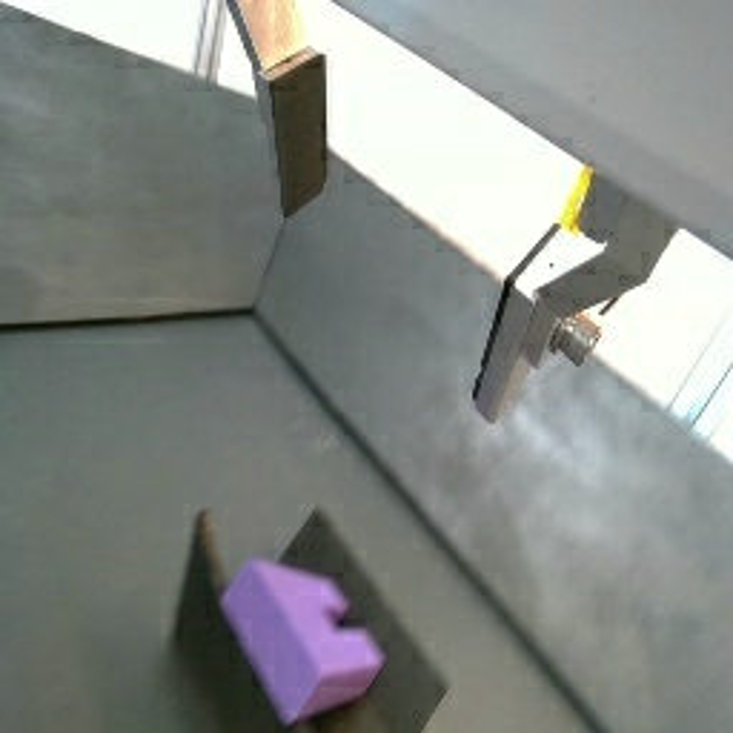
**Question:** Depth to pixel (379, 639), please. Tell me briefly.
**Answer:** Somewhere near 0.274 meters.

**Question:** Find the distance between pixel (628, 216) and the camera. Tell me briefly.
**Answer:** The depth is 0.084 meters.

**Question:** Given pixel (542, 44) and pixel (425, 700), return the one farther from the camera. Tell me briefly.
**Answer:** Pixel (425, 700) is more distant.

